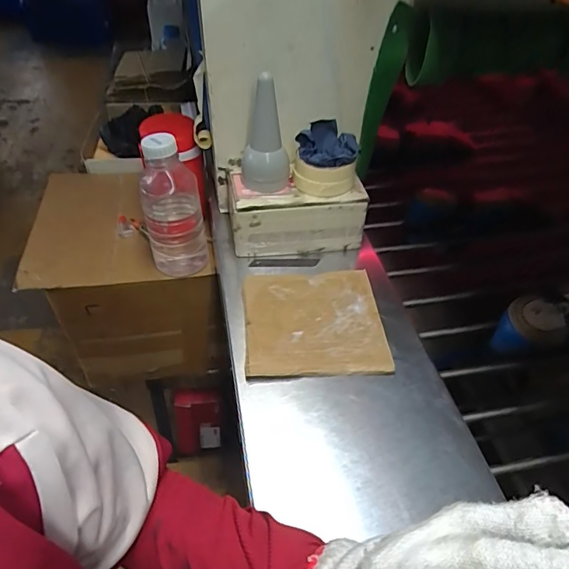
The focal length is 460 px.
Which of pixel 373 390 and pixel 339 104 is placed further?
pixel 339 104

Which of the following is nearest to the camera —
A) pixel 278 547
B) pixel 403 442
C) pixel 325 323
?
pixel 278 547

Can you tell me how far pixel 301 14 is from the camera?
61.1cm

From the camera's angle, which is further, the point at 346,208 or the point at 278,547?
the point at 346,208

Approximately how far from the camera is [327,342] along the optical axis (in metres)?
0.559

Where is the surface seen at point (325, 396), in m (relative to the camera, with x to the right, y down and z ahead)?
(0.045, 0.124, 0.509)

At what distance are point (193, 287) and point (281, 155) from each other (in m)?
0.289

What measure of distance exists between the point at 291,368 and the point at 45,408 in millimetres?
326

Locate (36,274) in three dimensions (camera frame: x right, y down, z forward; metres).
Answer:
(-0.406, -0.017, 0.751)

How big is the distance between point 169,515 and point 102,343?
0.589m

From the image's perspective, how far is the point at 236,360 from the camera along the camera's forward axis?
537 millimetres

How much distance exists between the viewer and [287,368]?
53.0 centimetres

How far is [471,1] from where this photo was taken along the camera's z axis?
0.609 metres

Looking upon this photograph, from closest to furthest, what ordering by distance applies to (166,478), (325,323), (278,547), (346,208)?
1. (278,547)
2. (166,478)
3. (325,323)
4. (346,208)

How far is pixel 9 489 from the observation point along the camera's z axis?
193 millimetres

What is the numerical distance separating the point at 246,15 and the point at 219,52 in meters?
0.079

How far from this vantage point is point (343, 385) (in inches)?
20.37

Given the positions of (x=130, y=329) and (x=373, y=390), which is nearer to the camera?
(x=373, y=390)

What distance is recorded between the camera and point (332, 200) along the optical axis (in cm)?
65.3

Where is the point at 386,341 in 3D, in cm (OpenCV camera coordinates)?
(12.4, 7.0, 55.7)

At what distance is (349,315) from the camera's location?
1.942ft

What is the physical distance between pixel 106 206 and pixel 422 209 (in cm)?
59.0

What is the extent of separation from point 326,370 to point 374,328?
91 millimetres
